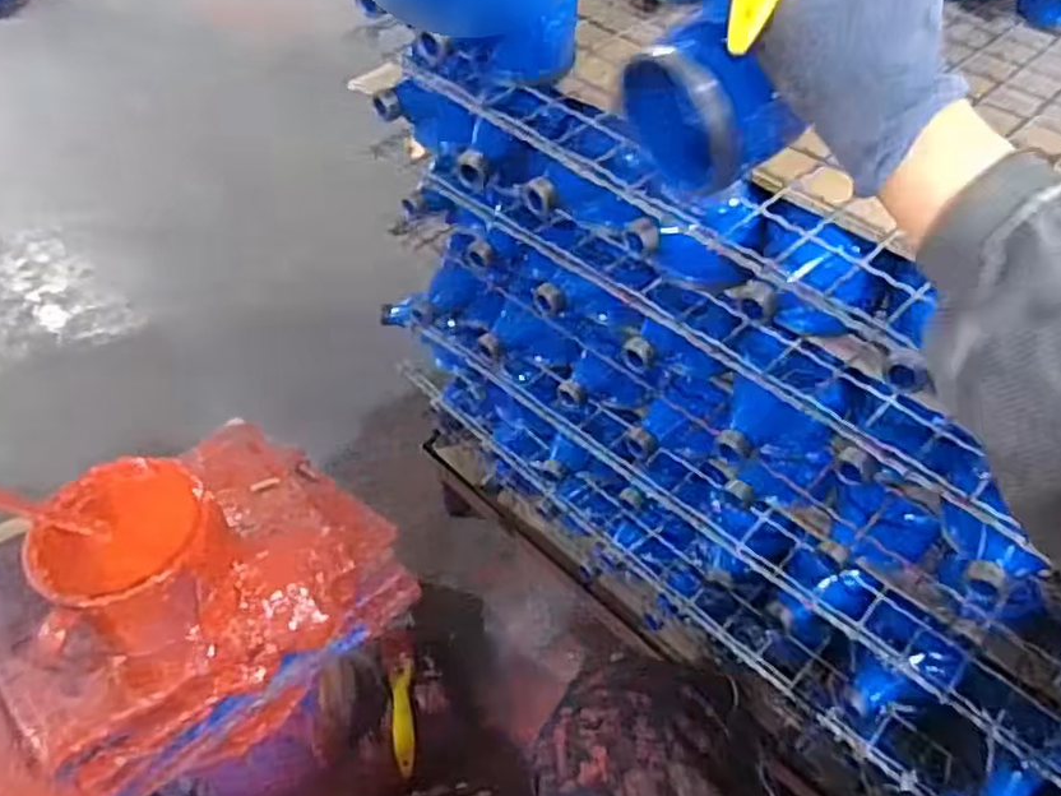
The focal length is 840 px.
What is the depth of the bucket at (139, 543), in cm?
69.9
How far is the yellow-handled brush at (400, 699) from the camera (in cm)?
90.1
